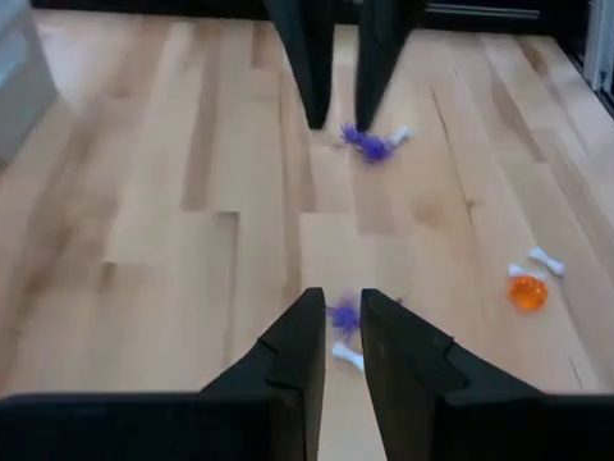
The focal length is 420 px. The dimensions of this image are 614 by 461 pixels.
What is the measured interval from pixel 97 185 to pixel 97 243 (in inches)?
2.17

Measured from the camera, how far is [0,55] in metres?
0.287

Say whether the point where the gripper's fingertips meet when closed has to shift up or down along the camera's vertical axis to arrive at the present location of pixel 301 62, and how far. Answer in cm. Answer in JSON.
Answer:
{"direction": "up", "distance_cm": 9.4}

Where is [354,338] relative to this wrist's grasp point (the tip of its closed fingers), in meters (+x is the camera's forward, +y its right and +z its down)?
(0.143, 0.019, 0.046)

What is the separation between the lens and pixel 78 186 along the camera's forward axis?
30.6 centimetres

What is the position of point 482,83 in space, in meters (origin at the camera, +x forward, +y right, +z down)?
(0.428, 0.182, -0.151)

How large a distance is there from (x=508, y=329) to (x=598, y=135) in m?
0.249

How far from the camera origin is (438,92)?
0.413 meters

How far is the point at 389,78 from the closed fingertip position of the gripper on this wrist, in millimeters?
113

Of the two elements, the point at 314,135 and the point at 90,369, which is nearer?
the point at 90,369

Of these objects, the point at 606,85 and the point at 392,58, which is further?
the point at 606,85

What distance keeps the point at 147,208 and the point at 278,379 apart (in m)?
0.266

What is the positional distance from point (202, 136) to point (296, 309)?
288 mm

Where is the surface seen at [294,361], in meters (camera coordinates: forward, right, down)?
(0.067, -0.002, 0.021)

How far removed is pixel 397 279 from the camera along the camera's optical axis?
0.280 m

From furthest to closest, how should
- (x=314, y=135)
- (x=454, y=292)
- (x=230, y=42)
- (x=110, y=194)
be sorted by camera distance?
1. (x=230, y=42)
2. (x=314, y=135)
3. (x=110, y=194)
4. (x=454, y=292)

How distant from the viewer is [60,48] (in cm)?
40.9

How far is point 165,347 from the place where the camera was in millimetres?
240

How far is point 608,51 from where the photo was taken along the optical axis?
0.440 metres

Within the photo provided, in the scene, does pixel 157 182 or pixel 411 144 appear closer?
pixel 157 182

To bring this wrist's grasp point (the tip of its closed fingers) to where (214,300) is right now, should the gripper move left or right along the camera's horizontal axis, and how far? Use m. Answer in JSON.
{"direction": "left", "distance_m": 0.068}

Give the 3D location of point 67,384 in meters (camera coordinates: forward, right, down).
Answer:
(0.224, -0.131, 0.084)

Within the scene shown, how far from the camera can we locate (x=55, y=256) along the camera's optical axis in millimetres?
269

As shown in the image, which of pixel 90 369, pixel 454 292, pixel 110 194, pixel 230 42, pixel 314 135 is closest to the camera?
pixel 90 369

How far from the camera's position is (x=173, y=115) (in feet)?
1.184

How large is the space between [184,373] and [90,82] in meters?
0.293

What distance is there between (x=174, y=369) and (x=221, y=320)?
3.8 cm
